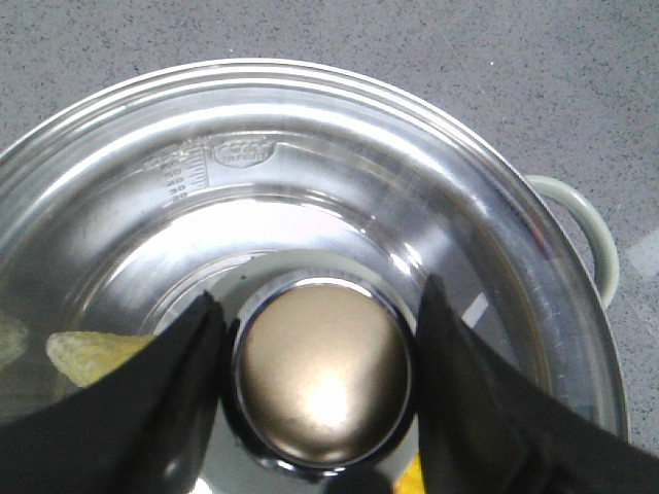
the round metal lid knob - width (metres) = 0.04
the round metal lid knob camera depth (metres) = 0.10
